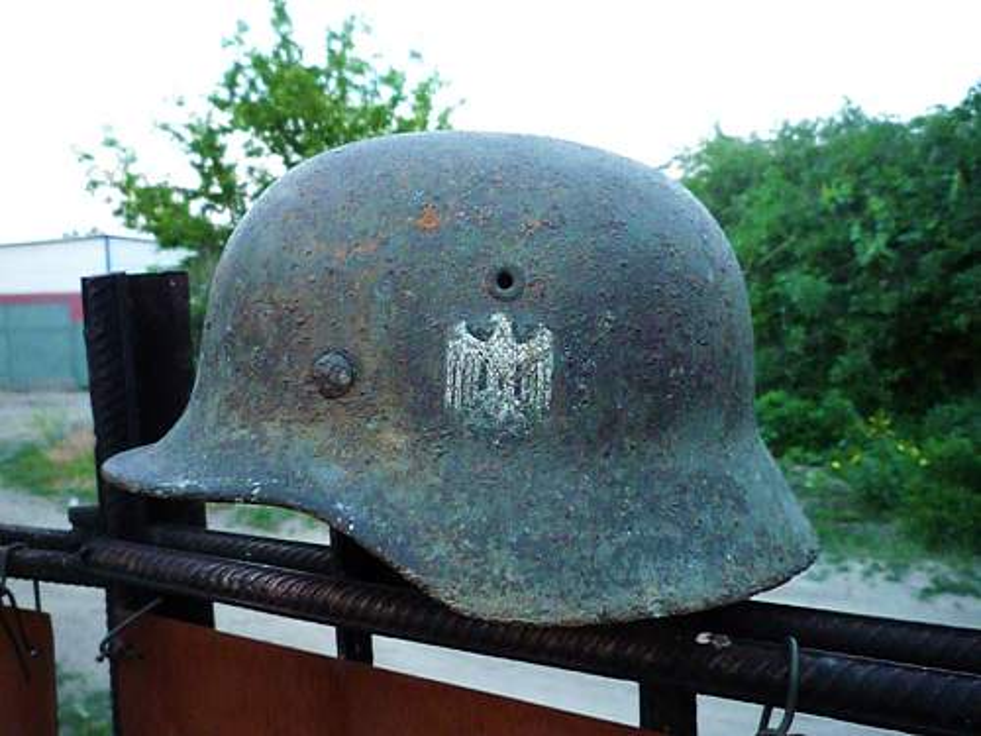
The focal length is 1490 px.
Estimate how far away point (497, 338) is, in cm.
55.1
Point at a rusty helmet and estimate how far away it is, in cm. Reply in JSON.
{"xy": [491, 379], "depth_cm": 55.3}
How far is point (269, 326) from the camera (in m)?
0.592
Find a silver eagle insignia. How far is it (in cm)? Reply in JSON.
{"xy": [499, 375], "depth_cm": 55.1}
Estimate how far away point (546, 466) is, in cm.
55.5
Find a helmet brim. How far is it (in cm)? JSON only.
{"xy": [520, 523], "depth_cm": 54.7}
